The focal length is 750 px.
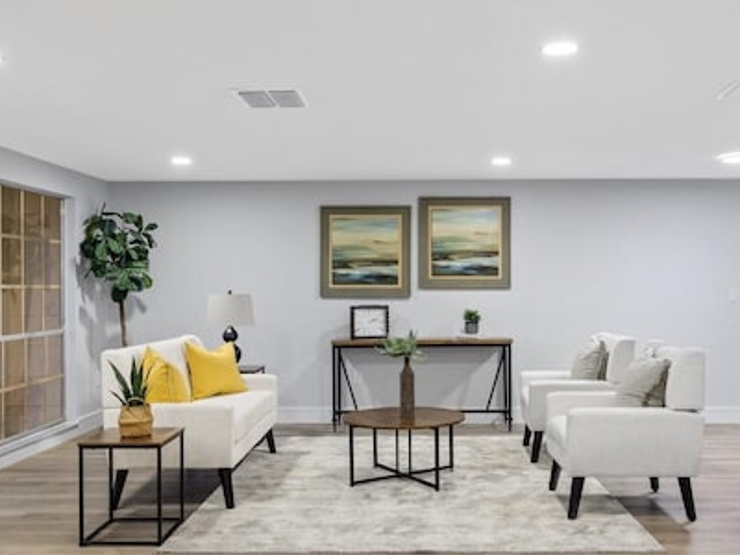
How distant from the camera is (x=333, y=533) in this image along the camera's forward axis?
3.78 metres

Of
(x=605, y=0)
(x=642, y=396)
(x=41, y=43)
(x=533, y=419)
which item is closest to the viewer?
(x=605, y=0)

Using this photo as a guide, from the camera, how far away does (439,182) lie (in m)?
7.07

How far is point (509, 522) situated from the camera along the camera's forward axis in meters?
3.88

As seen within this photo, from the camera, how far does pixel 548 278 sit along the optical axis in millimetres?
6989

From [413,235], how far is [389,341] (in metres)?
2.23

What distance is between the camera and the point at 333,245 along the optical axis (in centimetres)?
710

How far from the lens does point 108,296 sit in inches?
283

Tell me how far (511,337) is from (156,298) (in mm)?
3395

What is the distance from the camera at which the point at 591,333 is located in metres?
6.92

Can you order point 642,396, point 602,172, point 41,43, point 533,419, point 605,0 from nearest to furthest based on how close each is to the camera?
point 605,0, point 41,43, point 642,396, point 533,419, point 602,172

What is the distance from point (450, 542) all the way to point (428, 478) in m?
1.21

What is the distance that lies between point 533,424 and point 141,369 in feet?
8.91

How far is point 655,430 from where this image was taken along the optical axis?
387cm

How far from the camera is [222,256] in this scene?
7.22 metres

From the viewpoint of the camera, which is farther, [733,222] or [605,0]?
[733,222]

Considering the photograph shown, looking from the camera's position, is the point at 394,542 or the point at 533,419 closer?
the point at 394,542

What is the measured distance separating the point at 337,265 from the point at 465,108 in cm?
310

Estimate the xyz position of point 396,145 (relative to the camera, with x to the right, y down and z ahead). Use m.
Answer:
(0.20, -0.95, 5.38)

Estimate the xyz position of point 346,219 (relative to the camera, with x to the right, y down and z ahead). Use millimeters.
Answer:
(-212, -552, 7107)

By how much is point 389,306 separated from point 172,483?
2848 mm

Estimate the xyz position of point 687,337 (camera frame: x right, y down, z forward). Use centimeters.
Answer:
(301, 57, 690)

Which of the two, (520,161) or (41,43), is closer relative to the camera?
(41,43)
